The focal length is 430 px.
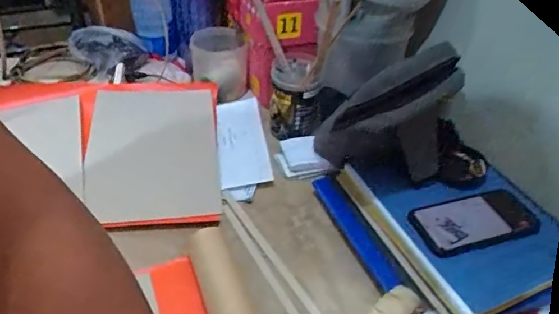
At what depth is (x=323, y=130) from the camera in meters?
0.715

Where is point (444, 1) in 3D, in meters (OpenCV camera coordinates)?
(0.256, -0.240, 0.667)

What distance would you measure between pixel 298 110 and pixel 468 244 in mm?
345

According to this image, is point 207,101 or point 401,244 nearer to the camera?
point 401,244

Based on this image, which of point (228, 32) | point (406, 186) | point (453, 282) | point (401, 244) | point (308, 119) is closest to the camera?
point (453, 282)

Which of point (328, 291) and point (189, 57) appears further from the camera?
point (189, 57)

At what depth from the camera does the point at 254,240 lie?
0.622 meters

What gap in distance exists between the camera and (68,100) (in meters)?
0.824

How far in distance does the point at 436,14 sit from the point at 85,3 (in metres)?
0.784

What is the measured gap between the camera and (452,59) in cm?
57.0

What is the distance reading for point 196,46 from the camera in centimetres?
88.2

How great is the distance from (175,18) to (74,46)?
23.2 centimetres

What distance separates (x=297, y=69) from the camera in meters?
0.753

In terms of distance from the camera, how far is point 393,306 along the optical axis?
45.0 centimetres

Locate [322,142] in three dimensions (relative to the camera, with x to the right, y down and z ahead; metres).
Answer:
(0.072, -0.024, 0.717)

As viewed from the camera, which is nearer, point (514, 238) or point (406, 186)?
point (514, 238)

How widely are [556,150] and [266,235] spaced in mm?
470

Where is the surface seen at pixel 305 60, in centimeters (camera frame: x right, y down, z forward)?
(4.7, -17.6, 78.3)

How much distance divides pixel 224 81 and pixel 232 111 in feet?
0.435

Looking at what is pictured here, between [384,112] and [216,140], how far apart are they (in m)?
0.332

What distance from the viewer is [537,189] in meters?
0.718

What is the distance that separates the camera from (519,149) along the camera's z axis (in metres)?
0.685

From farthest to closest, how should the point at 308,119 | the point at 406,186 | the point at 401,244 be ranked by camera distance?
1. the point at 308,119
2. the point at 406,186
3. the point at 401,244
